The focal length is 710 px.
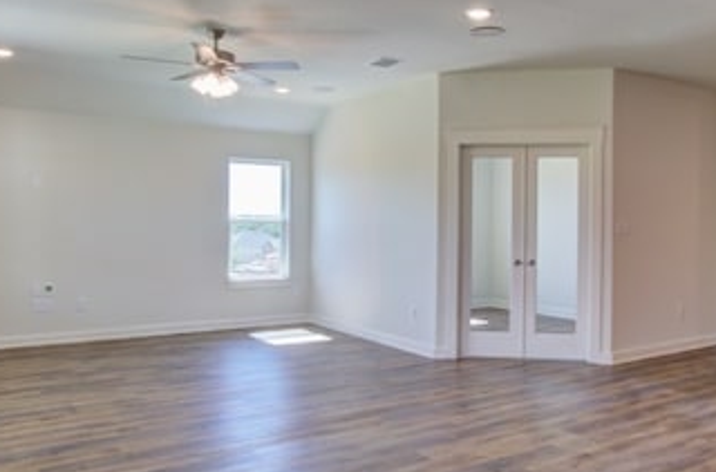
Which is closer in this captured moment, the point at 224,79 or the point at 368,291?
the point at 224,79

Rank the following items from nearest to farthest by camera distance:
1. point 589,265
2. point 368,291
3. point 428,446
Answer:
point 428,446, point 589,265, point 368,291

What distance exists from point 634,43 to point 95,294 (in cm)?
596

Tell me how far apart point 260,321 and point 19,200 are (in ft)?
9.51

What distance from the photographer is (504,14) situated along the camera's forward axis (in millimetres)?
4563

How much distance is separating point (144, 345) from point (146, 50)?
3.11 meters

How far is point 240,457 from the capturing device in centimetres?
403

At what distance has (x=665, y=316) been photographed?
661cm

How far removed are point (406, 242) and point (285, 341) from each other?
1.76 metres

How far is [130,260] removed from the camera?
8.06 m

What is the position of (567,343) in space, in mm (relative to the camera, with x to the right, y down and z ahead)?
(1954, 998, 6400)

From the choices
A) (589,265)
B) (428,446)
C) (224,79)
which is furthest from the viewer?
(589,265)

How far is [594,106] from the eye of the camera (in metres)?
6.20

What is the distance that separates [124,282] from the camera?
803 centimetres

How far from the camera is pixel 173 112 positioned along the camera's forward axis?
8.04 metres

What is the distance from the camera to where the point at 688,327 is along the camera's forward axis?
677cm

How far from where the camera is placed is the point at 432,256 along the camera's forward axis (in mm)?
6662

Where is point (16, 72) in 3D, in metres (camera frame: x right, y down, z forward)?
(-3.11, -1.51, 6.90)

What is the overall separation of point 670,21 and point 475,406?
297 centimetres

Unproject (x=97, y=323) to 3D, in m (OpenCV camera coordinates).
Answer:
(-2.74, 0.93, 7.91)

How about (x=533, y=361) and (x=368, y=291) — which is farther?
(x=368, y=291)

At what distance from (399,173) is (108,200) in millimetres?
3201

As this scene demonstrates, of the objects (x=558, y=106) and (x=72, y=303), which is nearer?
(x=558, y=106)
